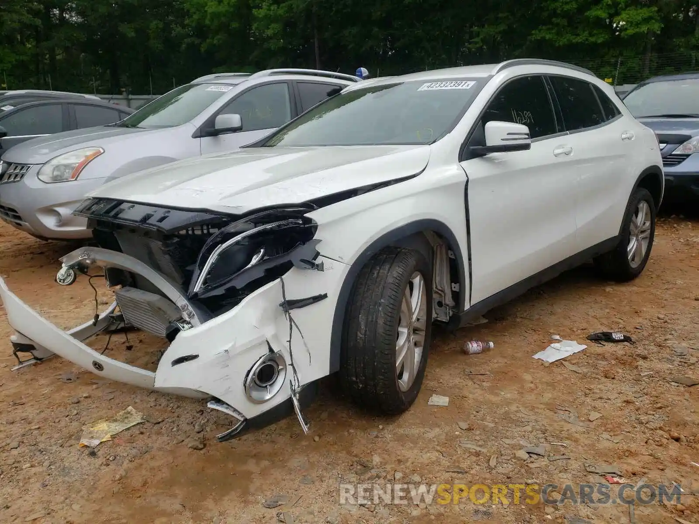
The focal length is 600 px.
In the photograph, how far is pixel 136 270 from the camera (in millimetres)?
2559

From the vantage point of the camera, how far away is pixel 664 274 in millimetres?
5426

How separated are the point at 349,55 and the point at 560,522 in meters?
30.9

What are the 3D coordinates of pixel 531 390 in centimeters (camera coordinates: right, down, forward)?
(98, 70, 323)

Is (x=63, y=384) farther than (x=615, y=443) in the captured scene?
Yes

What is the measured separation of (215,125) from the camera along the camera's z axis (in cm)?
547

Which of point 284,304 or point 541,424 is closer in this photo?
point 284,304

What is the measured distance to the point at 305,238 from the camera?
2.36 metres

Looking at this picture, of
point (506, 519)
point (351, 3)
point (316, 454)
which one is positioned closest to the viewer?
point (506, 519)

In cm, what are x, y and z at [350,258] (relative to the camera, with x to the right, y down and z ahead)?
(0, -2, 250)

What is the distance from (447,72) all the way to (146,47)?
126 ft

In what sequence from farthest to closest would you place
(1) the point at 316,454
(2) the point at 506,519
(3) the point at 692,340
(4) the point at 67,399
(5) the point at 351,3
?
(5) the point at 351,3 → (3) the point at 692,340 → (4) the point at 67,399 → (1) the point at 316,454 → (2) the point at 506,519

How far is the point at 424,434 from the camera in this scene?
2.77 metres

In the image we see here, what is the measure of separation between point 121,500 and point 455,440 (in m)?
1.45

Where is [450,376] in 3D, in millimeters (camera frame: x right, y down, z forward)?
(573, 650, 3389)

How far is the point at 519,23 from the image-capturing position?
2498 centimetres

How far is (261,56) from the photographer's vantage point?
110ft

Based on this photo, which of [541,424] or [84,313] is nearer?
[541,424]

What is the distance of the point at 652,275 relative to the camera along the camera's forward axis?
5.38 meters

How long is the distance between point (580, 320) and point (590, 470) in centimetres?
194

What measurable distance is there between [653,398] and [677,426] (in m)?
0.29

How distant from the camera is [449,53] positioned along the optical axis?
93.0 ft

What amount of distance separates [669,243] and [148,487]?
624 centimetres
